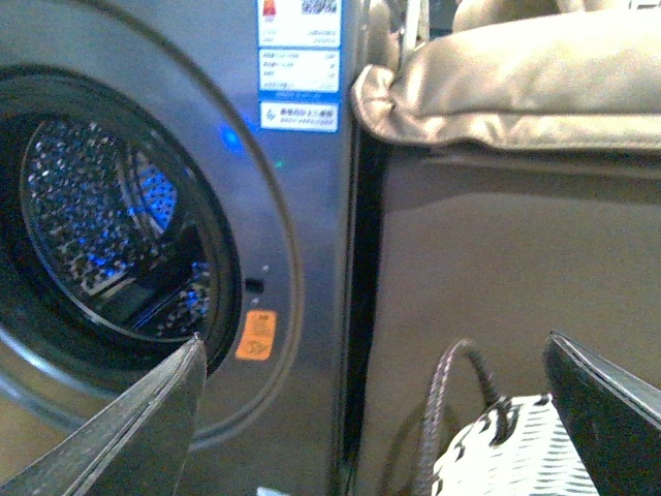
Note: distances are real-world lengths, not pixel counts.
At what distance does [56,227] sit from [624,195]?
831 mm

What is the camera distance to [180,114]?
350mm

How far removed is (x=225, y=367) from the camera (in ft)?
1.502

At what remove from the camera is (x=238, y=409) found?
476 millimetres

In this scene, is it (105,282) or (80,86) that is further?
(105,282)

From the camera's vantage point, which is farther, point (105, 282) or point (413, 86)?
point (105, 282)

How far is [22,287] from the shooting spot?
1.811 feet

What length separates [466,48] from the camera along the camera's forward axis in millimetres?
317

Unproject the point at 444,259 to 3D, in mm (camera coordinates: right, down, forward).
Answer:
(101, 6, 365)

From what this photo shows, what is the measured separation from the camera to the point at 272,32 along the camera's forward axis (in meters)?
0.305

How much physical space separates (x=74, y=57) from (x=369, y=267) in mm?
322

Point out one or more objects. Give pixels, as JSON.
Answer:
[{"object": "dark cord", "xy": [443, 382]}]

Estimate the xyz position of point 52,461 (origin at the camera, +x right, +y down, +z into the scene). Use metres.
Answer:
(-0.043, 0.032, 0.063)

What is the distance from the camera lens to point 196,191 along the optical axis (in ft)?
1.256

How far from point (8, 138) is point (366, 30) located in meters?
0.416

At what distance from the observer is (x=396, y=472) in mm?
476

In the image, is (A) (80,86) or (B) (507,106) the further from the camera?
(A) (80,86)
